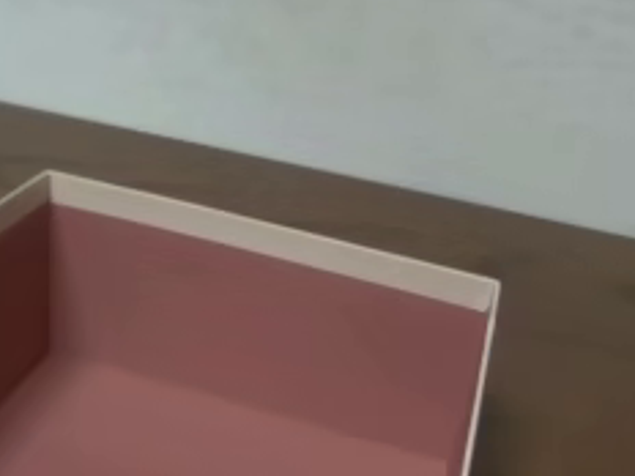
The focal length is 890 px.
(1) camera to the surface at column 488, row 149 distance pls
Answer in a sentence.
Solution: The surface at column 488, row 149 lies at roughly 58.2 centimetres from the camera.
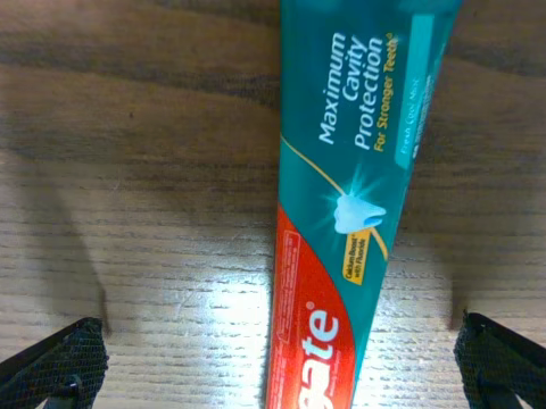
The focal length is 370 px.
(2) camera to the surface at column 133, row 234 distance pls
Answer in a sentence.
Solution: The surface at column 133, row 234 lies at roughly 8.9 centimetres from the camera.
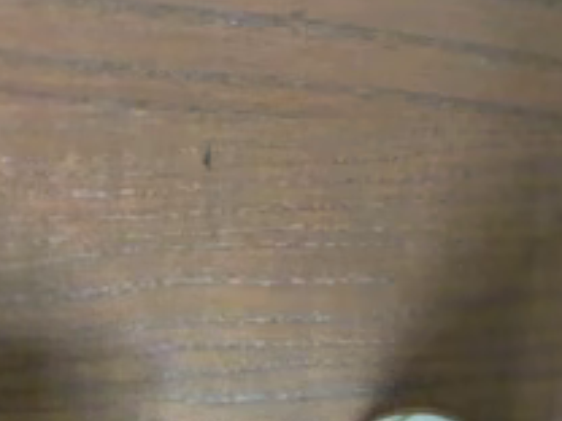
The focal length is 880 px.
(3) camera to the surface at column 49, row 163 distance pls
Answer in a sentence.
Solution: The surface at column 49, row 163 lies at roughly 26.7 centimetres from the camera.
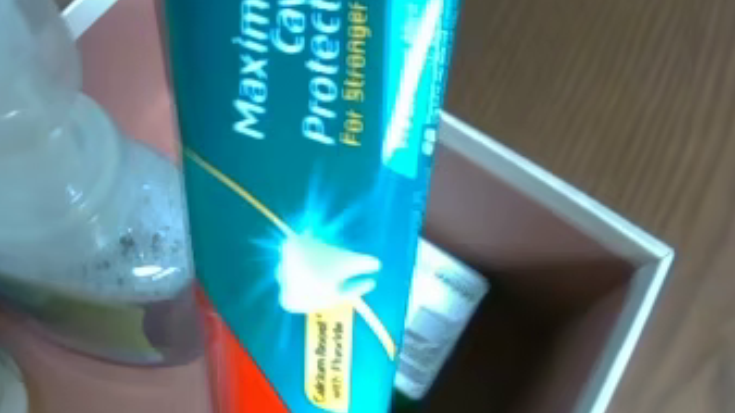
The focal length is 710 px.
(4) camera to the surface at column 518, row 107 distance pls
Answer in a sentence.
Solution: The surface at column 518, row 107 lies at roughly 33.3 centimetres from the camera.
